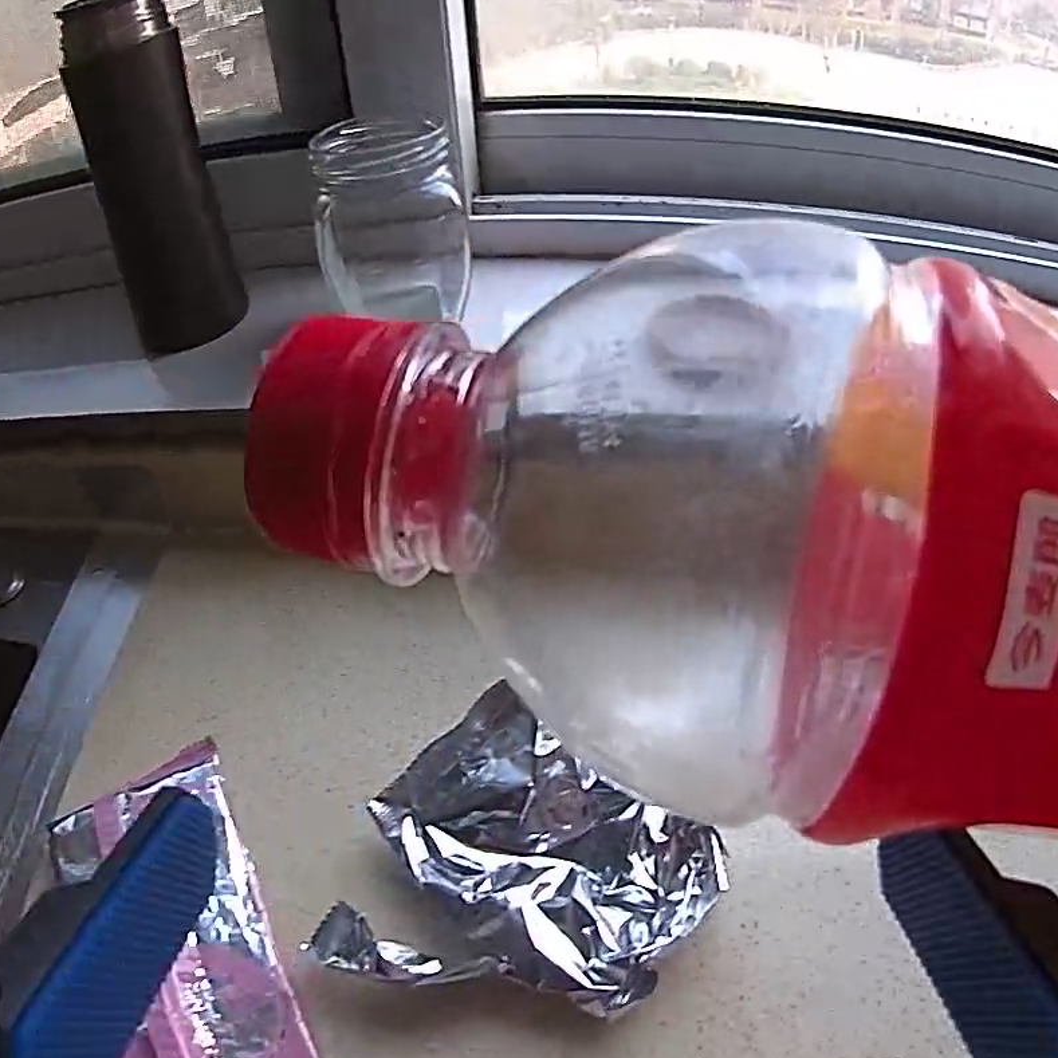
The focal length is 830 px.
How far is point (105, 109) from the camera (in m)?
0.28
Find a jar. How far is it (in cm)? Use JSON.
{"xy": [392, 223], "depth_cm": 30.8}
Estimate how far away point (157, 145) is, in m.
0.30
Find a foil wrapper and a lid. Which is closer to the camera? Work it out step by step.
Foil wrapper: at (570, 883), depth ≈ 25.0 cm
Lid: at (325, 381), depth ≈ 8.1 cm
Comparison: 8.1 < 25.0
Closer: lid
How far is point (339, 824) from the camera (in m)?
0.30
